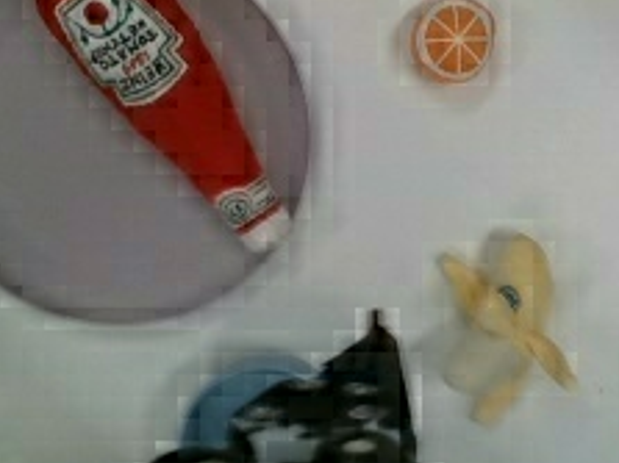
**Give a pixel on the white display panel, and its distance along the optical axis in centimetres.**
No white display panel in view, so I can't say.

**From where this photo was taken, how far away is the partly peeled toy banana, in centimetres?**
56.7 centimetres

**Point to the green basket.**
I don't see a green basket.

